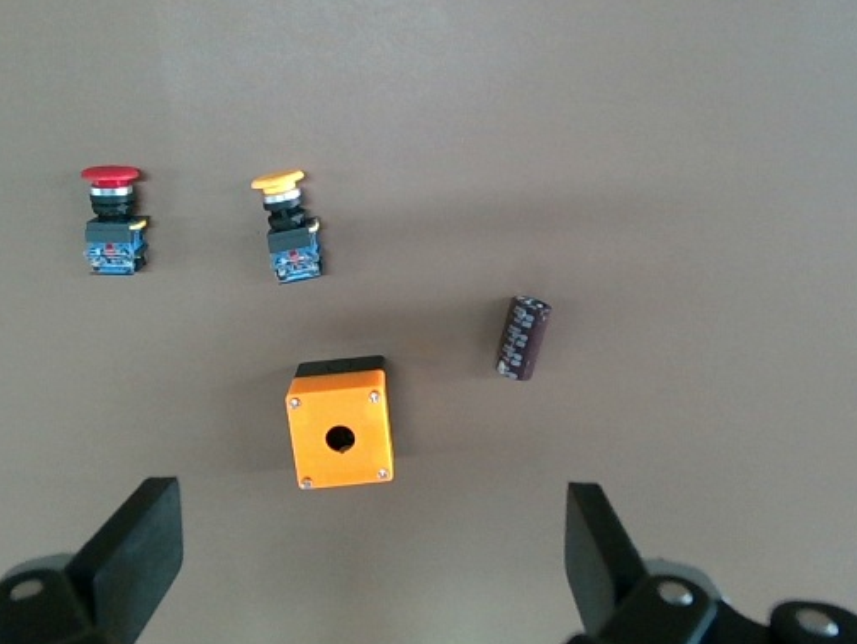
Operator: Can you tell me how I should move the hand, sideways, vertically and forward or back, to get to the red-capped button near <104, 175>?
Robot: left 21.6 centimeters, then up 8.3 centimeters, then forward 32.0 centimeters
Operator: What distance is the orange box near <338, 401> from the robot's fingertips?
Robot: ~32.5 centimeters
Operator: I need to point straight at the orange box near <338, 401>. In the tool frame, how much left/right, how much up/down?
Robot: left 4.9 centimeters, then down 8.1 centimeters
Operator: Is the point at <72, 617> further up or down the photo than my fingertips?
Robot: down
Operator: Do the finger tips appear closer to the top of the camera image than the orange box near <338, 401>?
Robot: no
